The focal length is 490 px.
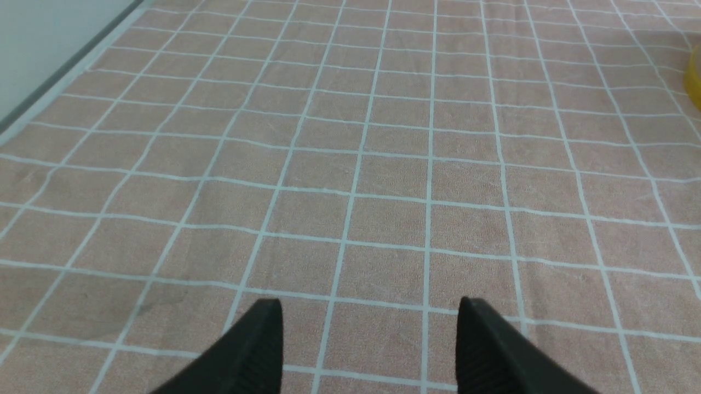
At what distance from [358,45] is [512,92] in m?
0.143

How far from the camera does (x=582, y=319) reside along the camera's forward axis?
0.800 ft

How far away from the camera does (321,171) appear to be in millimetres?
321

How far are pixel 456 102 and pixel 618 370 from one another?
0.730ft

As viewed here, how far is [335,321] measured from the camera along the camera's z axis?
0.241m

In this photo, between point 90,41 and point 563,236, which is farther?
point 90,41

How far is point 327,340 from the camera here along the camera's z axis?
0.234 metres

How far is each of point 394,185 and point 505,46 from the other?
21.5 cm

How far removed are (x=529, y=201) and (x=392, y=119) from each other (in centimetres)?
11.6

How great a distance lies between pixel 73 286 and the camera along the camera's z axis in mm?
254

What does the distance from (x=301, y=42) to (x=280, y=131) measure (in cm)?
13.3

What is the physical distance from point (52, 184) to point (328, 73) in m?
0.217

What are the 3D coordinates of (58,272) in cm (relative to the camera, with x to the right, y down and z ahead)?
(-15.4, 3.6, 26.0)

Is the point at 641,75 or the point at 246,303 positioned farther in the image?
the point at 641,75

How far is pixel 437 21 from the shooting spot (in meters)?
0.479

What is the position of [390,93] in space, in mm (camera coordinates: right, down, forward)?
(29, -86, 389)

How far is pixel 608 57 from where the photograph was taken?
43.1 centimetres

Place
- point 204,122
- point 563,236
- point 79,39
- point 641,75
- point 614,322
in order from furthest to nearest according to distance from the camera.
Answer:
point 79,39
point 641,75
point 204,122
point 563,236
point 614,322

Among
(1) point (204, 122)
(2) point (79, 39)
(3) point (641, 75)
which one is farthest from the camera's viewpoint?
(2) point (79, 39)

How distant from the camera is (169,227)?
284 millimetres

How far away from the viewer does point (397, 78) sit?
1.328 feet

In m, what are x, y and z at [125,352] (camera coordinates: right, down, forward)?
(-0.105, 0.069, 0.228)

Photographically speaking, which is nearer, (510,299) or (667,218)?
(510,299)
